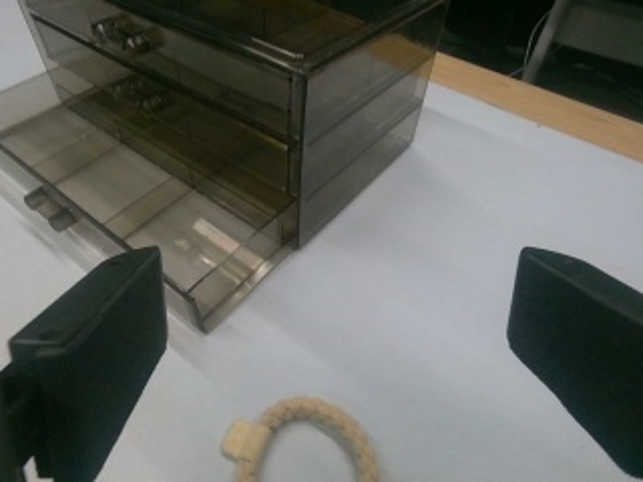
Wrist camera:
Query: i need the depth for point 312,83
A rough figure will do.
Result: 0.17 m
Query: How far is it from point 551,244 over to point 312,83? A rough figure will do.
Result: 0.18 m
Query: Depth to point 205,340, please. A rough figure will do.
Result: 0.20 m
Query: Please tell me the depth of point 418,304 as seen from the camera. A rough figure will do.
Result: 0.23 m
